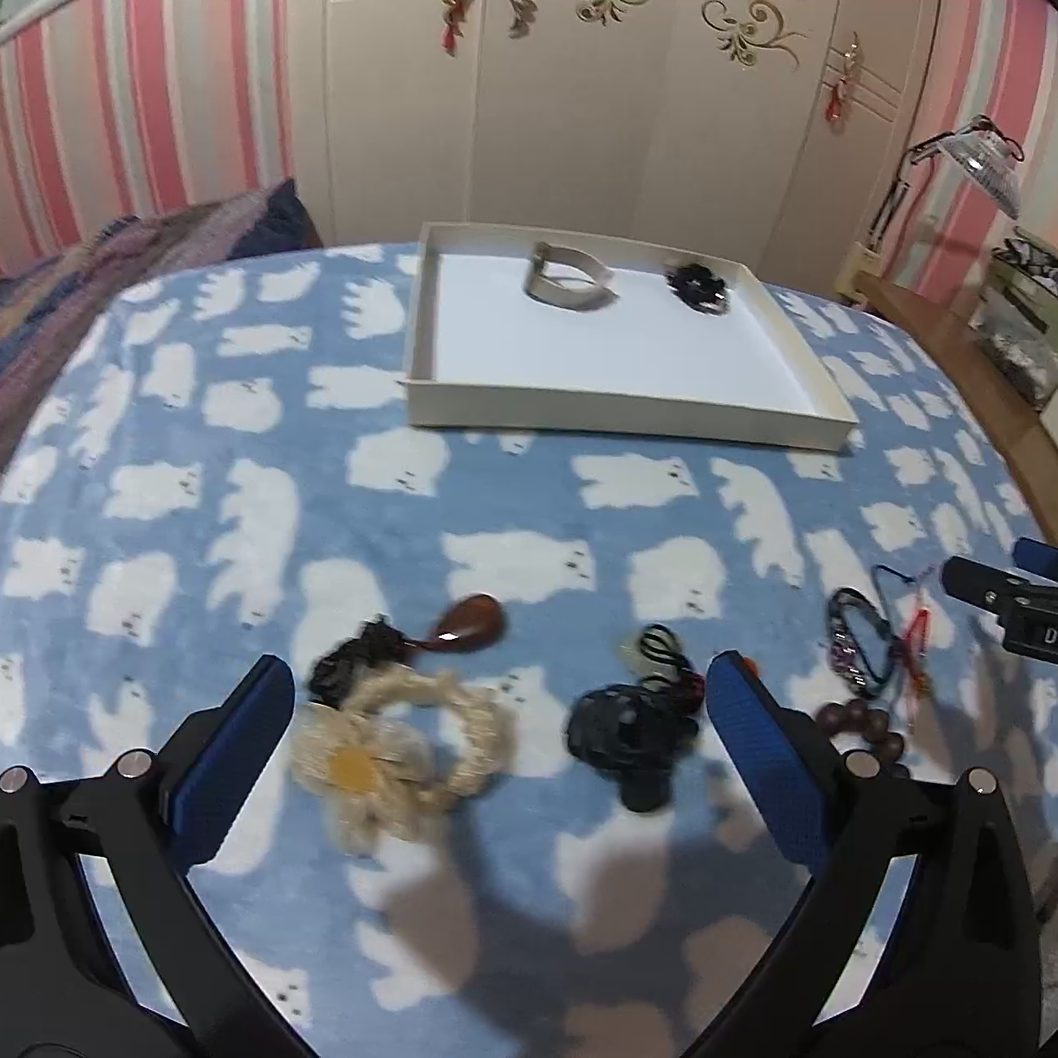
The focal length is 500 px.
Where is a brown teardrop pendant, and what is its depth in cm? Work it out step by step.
Position in the image: (472, 622)
Edge pixels: (438, 652), (499, 603)
Span in the image = sqrt((499 - 438)**2 + (652 - 603)**2) = 78 px
True span ~ 3.6 cm
Depth = focal length * true span / span in the image = 500 * 3.6 / 78 = 23.1 cm
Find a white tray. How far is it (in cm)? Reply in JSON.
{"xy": [495, 358], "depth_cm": 33.8}
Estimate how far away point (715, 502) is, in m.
0.286
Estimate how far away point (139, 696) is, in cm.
18.6
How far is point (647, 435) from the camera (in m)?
0.312
